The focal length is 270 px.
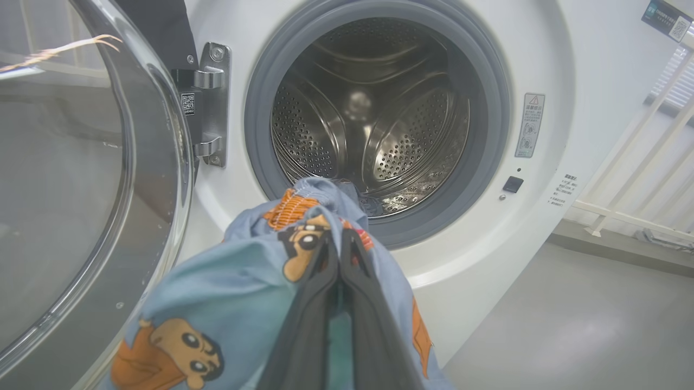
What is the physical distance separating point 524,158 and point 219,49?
403 millimetres

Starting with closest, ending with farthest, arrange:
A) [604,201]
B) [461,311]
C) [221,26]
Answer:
[221,26] → [461,311] → [604,201]

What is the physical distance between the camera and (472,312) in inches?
19.25

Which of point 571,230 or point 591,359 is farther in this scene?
point 571,230

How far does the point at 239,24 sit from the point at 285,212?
0.874ft

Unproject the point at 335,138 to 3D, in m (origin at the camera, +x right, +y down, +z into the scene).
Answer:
(-0.037, -0.185, 0.689)

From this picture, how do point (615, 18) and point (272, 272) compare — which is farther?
point (615, 18)

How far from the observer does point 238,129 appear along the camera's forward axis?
32.5cm

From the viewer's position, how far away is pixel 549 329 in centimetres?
85.1

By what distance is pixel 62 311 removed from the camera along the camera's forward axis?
0.19 meters

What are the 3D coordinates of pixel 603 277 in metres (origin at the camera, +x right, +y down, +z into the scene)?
(1.280, 0.342, 1.291)

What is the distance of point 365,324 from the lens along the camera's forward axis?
0.07 m

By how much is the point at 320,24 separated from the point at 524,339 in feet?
3.13

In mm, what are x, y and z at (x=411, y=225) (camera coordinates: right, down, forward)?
(97, 25, 420)

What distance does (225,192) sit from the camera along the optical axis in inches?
14.38

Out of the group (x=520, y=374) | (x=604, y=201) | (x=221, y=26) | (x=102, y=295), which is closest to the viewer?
(x=102, y=295)

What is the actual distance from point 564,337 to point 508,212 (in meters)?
0.75

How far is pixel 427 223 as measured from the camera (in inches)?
16.03

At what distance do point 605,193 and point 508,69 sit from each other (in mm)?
1680

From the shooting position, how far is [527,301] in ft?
3.11

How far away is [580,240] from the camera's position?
1.44m

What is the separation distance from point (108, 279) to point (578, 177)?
0.55 meters

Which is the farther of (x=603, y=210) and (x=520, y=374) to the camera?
(x=603, y=210)
